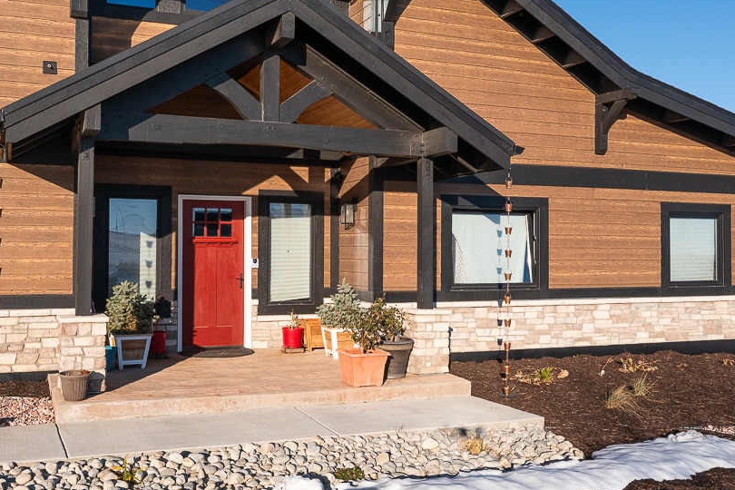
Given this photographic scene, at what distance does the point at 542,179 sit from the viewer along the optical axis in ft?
36.7

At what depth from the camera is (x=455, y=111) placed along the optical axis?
8.45 m

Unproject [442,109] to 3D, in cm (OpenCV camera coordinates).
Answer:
(85, -155, 840)

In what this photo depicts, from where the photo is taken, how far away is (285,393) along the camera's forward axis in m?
7.61

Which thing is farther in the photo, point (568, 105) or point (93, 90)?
point (568, 105)

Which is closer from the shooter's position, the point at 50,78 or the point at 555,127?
the point at 50,78

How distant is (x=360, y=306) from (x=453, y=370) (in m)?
1.47

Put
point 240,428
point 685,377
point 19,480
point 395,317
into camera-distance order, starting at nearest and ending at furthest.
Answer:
point 19,480
point 240,428
point 395,317
point 685,377

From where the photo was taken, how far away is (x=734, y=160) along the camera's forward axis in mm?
12499

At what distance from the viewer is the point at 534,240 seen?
1126 centimetres

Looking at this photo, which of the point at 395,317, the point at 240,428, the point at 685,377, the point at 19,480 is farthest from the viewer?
the point at 685,377

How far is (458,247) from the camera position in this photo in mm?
10848

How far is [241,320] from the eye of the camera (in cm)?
1043

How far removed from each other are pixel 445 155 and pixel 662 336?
17.3 feet

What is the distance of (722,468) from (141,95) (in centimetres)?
650

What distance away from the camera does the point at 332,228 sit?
424 inches

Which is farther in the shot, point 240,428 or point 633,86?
point 633,86

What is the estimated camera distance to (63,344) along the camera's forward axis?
723 centimetres

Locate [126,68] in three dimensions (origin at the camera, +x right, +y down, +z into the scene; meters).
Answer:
(-2.37, -1.73, 7.05)

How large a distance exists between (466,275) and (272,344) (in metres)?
3.02

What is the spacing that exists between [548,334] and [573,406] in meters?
2.89

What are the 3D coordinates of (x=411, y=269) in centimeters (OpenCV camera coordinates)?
(62, 35, 1041)

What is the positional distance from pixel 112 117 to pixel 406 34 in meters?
4.73
